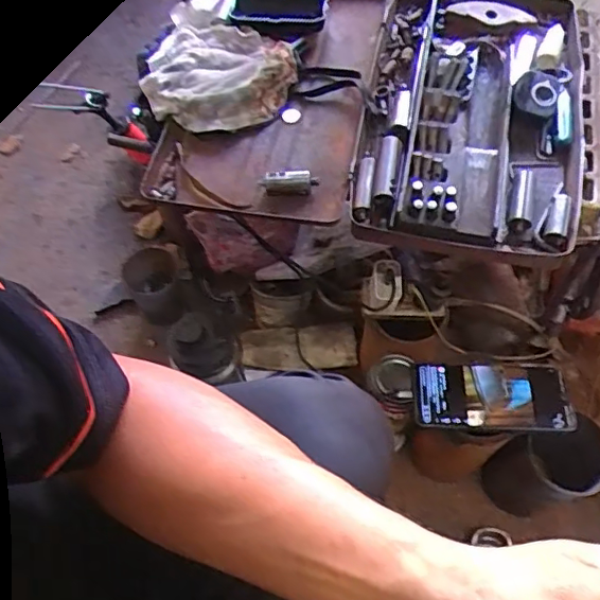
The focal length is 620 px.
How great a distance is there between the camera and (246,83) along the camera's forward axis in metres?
0.66

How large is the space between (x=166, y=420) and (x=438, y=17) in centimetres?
57.5

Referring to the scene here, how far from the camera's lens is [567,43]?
2.207 feet

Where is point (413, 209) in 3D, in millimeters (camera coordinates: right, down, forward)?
(103, -82, 559)

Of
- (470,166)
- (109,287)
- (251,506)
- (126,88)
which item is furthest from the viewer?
(126,88)

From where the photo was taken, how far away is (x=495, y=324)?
81.1 centimetres

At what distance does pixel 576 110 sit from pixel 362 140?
0.23m

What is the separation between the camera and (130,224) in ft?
3.46

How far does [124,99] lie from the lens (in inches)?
44.90

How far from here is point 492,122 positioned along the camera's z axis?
2.107ft

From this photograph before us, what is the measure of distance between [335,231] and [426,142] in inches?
11.26

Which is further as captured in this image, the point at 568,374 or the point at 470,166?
the point at 568,374

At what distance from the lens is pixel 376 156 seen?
60.0 centimetres

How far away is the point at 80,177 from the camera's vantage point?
1.14 m

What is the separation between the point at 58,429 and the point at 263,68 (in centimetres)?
49.7

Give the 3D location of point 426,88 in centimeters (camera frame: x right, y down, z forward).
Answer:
(12.9, -21.6, 63.0)

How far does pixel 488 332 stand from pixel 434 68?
0.36m

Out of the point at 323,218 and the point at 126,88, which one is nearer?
the point at 323,218

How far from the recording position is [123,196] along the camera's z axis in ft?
3.58

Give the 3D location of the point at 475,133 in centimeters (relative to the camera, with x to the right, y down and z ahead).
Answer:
(17.7, -16.9, 62.3)

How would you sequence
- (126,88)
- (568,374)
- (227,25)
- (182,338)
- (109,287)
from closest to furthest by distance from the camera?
(182,338) → (227,25) → (568,374) → (109,287) → (126,88)

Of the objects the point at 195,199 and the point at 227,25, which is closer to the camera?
the point at 195,199

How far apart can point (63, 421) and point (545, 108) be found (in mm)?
544
